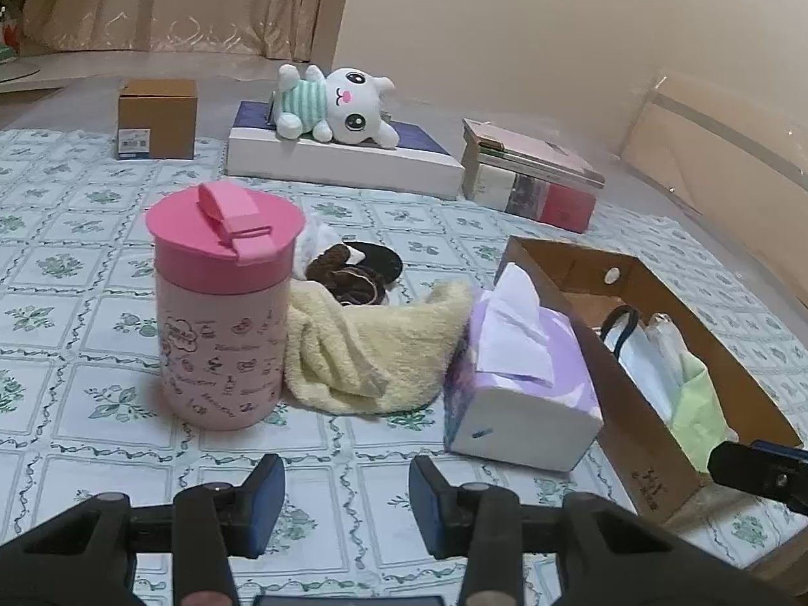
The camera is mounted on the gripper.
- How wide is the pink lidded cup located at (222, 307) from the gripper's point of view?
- About 7.8 centimeters.
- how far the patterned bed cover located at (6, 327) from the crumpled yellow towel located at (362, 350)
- Best guess: 29.3 centimeters.
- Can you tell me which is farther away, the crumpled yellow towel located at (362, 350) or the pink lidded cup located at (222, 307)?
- The crumpled yellow towel sits farther back.
